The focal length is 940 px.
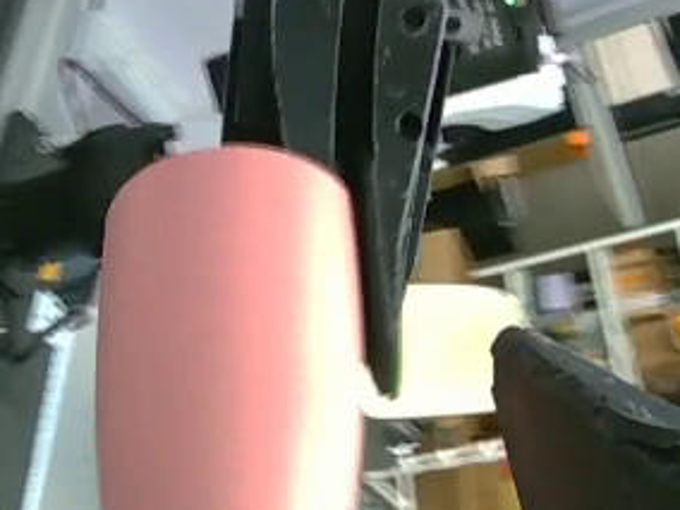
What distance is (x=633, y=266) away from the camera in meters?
4.01

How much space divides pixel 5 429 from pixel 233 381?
1.513ft

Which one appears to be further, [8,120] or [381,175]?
[8,120]

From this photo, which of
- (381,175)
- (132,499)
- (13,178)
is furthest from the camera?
(13,178)

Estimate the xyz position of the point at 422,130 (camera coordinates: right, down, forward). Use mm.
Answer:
(24, -37, 279)

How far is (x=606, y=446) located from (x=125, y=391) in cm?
13.8

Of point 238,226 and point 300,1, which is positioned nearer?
point 238,226

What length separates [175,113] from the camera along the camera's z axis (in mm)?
988

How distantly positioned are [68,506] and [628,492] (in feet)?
2.03

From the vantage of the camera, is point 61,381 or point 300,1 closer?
point 300,1

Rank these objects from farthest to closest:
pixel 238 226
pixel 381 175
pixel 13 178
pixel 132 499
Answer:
pixel 13 178, pixel 381 175, pixel 238 226, pixel 132 499

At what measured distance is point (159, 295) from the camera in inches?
8.93

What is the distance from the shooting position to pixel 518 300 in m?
4.15

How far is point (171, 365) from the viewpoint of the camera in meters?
0.22

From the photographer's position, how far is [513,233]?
434.4 cm

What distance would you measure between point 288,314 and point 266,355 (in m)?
0.01

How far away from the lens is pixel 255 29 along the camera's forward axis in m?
0.29

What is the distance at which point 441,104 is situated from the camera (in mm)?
289

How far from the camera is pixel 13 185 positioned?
652mm

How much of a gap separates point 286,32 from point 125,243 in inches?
3.15

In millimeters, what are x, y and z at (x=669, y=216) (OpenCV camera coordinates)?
(1336, -163, 3990)

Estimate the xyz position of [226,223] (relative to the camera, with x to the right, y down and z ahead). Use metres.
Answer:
(-0.029, -0.008, 0.232)
